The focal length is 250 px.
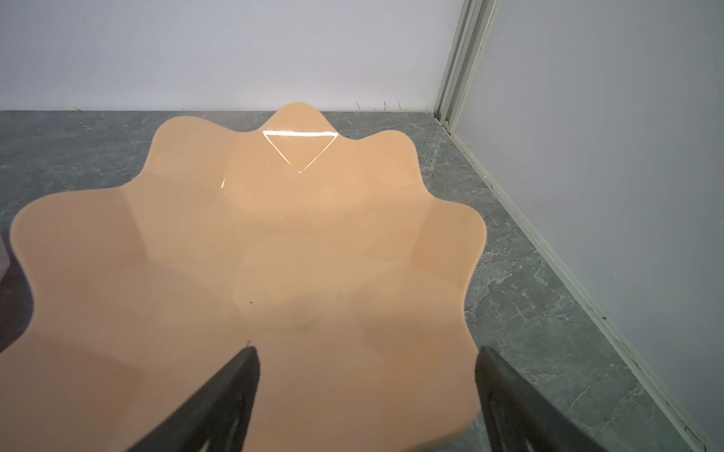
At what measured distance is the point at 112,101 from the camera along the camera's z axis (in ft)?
1.112

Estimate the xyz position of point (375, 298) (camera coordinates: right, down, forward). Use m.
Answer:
(0.009, 0.056, 0.194)

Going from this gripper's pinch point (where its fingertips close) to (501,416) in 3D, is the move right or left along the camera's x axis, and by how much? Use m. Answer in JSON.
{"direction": "right", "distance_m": 0.043}

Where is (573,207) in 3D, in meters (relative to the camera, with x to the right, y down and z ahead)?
(0.220, -0.012, 0.265)

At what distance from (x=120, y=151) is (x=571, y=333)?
17.93 inches

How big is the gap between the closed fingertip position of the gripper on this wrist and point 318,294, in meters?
0.103

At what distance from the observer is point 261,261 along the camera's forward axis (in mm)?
202

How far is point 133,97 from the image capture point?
1.115 feet

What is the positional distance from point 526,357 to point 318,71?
386mm

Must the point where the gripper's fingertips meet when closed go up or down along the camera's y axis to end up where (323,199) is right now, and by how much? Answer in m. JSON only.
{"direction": "up", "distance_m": 0.068}

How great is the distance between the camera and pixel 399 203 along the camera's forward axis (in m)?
0.211

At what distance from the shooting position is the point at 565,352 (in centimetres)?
18.3

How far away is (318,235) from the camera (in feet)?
0.727

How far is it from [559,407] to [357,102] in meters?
0.394

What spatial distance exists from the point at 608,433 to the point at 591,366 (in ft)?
0.120

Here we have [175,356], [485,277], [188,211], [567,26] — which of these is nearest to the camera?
[175,356]

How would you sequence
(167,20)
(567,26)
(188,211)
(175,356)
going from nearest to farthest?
(175,356) < (188,211) < (567,26) < (167,20)

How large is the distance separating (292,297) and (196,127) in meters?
0.134

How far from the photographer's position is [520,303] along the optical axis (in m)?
0.205

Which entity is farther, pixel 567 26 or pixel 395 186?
pixel 567 26

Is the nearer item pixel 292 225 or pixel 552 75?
pixel 292 225

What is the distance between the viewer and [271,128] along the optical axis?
20.5 centimetres

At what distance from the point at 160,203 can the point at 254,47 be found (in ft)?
0.818

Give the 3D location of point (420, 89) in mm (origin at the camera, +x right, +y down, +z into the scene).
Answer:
(91, -195, 406)

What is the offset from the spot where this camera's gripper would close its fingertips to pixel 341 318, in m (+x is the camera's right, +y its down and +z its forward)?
(-0.016, 0.016, 0.089)

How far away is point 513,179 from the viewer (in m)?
0.332
